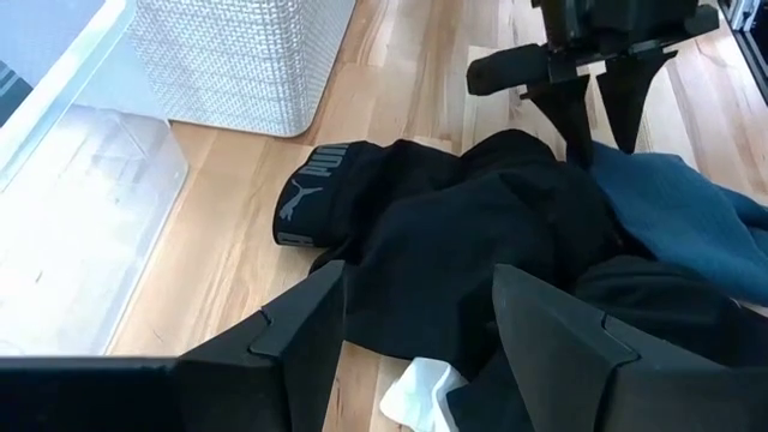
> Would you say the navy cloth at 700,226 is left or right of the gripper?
Right!
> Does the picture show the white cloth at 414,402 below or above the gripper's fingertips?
In the picture, the white cloth at 414,402 is below the gripper's fingertips.
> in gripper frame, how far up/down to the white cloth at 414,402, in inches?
Go 5.1in down.
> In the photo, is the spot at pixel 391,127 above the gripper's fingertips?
Yes.
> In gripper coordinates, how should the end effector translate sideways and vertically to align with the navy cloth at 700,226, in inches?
The gripper should go 8.3in right and 1.7in down.
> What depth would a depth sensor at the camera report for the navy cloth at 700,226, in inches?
10.7in.
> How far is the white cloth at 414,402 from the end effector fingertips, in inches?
Distance is 6.1in.
